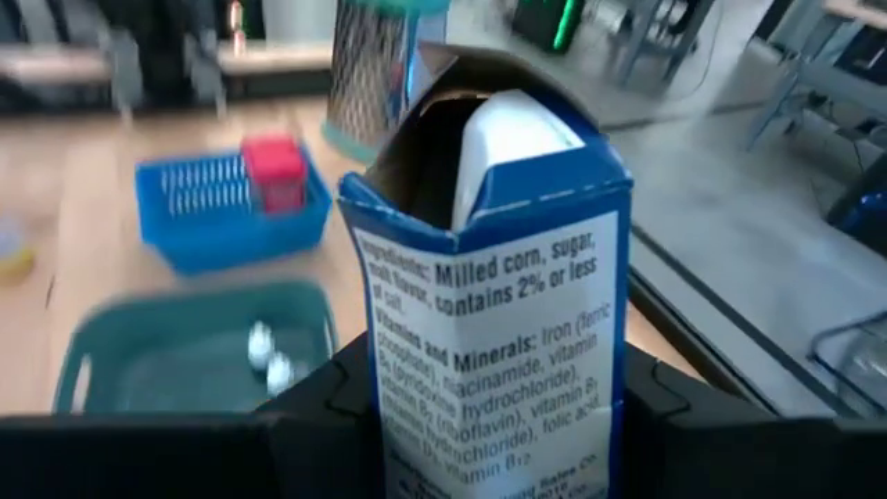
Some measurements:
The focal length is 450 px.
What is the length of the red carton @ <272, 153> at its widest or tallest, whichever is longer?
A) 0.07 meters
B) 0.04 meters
A
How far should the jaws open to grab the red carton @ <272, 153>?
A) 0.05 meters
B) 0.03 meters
A
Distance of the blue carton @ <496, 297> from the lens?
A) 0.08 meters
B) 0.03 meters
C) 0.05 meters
C
